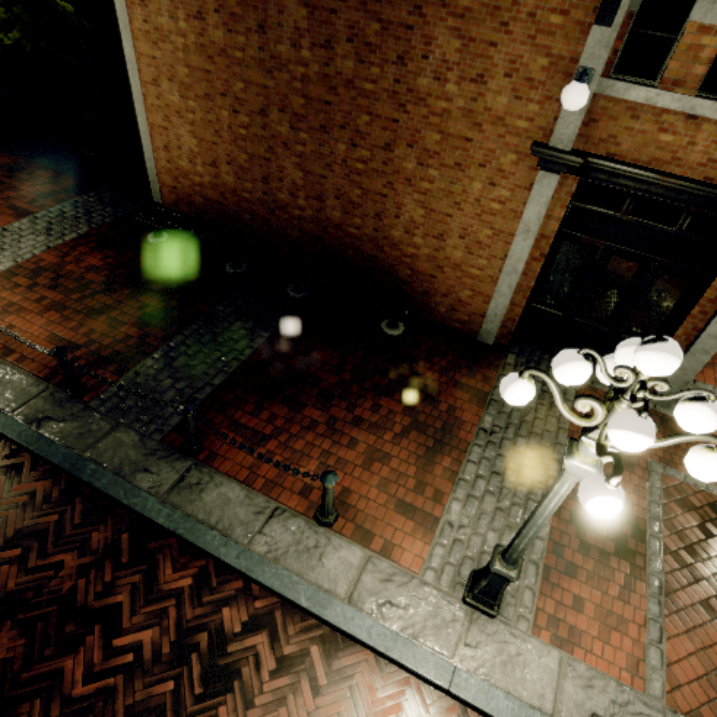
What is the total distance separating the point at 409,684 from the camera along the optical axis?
4569 millimetres

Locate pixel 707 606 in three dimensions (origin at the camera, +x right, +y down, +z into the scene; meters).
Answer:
(4.04, 2.88, 5.35)

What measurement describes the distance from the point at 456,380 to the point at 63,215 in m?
9.09

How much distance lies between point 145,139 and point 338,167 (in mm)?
5221

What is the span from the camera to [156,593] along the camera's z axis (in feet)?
16.2

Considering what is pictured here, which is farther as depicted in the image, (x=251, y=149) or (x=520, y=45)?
(x=251, y=149)

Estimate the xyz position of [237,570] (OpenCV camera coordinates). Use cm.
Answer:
(-133, 233, 509)

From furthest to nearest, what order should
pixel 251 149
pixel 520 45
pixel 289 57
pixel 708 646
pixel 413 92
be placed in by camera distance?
1. pixel 251 149
2. pixel 289 57
3. pixel 413 92
4. pixel 520 45
5. pixel 708 646

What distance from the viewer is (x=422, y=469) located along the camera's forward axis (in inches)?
250

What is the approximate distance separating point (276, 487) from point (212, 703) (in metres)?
2.27

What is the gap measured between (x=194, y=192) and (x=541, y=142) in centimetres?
670

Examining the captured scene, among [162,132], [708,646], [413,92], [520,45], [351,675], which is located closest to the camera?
[351,675]

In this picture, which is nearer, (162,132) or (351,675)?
(351,675)

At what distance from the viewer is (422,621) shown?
4882mm

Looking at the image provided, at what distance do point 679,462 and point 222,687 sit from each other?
6797 mm

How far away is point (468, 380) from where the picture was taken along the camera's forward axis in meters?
7.76

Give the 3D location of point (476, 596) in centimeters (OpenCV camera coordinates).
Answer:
(126, 254, 492)

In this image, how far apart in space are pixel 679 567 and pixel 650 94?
5.74 m

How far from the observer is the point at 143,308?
822cm

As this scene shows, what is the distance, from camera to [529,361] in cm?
828

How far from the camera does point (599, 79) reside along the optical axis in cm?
577

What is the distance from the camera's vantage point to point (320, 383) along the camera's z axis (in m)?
7.34

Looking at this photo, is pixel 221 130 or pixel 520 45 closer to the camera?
pixel 520 45
